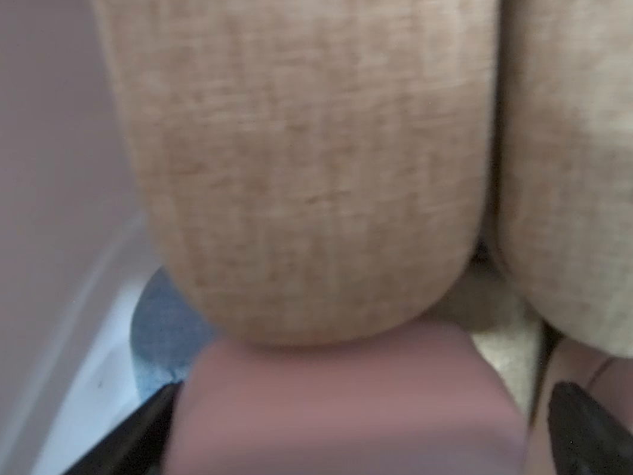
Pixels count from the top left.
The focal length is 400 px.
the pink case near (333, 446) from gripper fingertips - 3.1 centimetres.
